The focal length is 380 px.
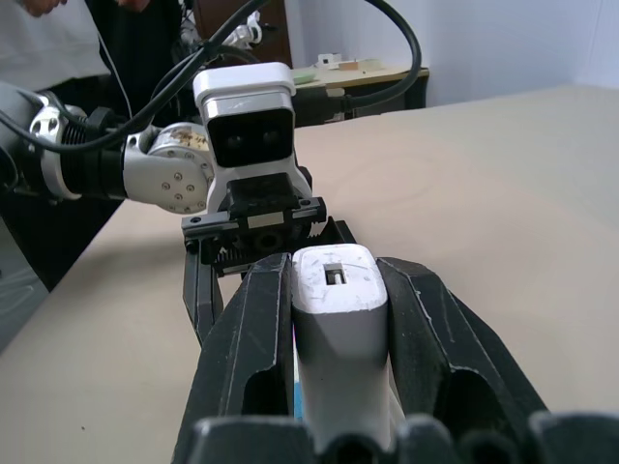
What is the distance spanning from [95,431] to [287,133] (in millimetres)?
157

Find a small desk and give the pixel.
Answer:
[371, 77]

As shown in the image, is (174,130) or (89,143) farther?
(174,130)

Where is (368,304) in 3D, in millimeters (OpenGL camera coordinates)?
(13, -16, -80)

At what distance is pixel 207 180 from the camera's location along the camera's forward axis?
0.272 metres

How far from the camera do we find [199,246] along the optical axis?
18.3 centimetres

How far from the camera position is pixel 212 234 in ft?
0.613

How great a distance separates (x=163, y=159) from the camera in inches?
10.43

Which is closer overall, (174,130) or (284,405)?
(284,405)

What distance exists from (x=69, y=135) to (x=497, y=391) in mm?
287

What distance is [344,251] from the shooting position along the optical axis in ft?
0.327

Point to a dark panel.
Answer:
(276,44)

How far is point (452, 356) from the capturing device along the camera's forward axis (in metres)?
0.060

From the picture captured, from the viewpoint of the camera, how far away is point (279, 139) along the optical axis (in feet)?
0.596

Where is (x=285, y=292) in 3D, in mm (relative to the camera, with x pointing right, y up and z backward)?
(-4, -13, -77)

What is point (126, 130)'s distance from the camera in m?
0.189

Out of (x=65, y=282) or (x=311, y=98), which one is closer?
(x=311, y=98)

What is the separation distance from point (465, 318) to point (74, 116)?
282mm

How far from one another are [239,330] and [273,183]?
0.138m
